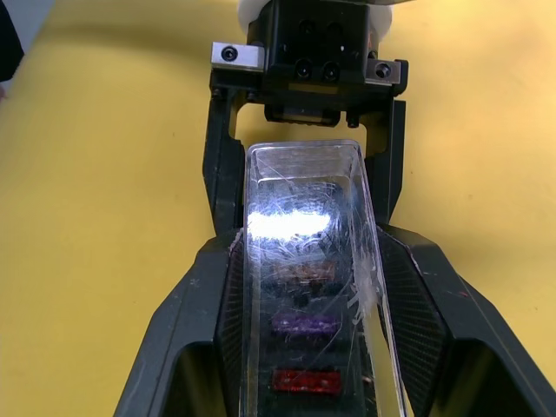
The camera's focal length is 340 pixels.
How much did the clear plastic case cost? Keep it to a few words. Can't tell from the photo.
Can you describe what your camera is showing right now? A black two-fingered gripper is holding a scratched, clear plastic case with small colored pieces inside, above a yellow surface.
What depth does the camera see the surface at (230, 184) at? Report lengths in centimetres. 12.3 cm
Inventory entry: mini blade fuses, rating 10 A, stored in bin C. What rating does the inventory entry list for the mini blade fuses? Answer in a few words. 10 A
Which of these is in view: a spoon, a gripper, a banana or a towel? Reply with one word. Gripper
